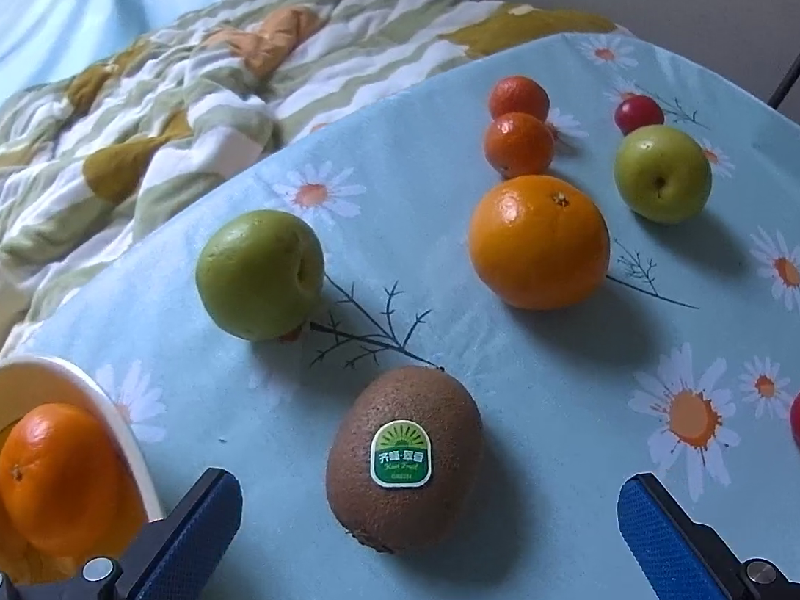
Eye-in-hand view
**Question:** The kiwi stays put; if you carried the bowl at [125, 437] there, would you move it right or left across the image?
**Answer:** right

**Question:** Based on the photo, is the kiwi narrow enough to grip with fingers that open to 6.2 cm?
**Answer:** Yep

